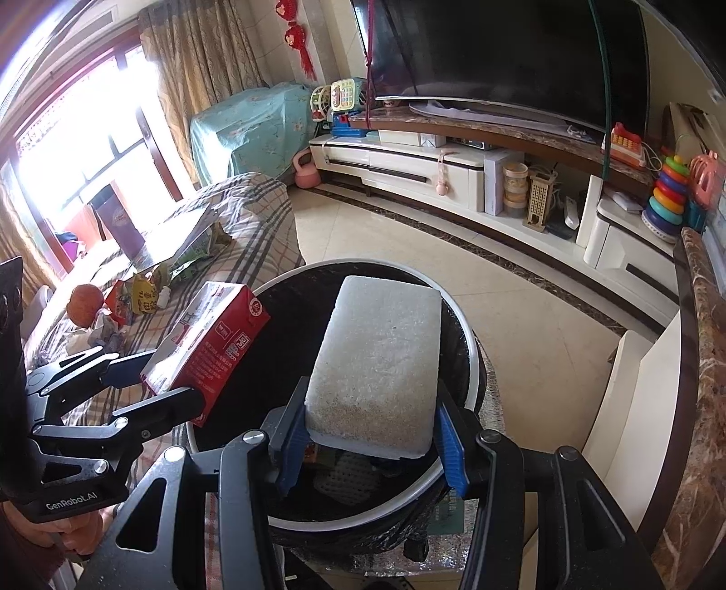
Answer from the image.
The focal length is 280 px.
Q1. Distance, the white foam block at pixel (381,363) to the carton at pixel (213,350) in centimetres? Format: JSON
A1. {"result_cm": 9.5}

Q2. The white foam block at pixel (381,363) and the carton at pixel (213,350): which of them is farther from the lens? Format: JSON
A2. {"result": "carton"}

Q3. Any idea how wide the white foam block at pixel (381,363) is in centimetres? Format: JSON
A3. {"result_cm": 4.8}

